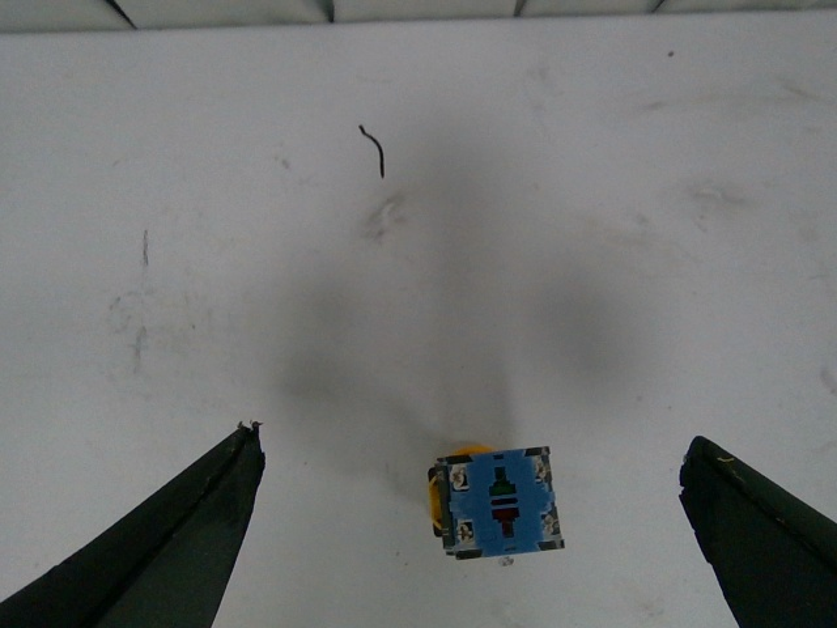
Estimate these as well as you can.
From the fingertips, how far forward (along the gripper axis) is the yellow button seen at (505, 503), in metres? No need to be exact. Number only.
0.03
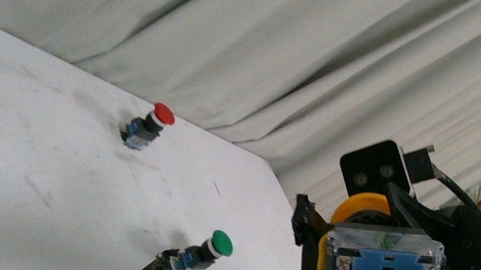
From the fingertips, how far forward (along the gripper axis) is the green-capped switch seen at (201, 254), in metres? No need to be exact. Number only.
0.30
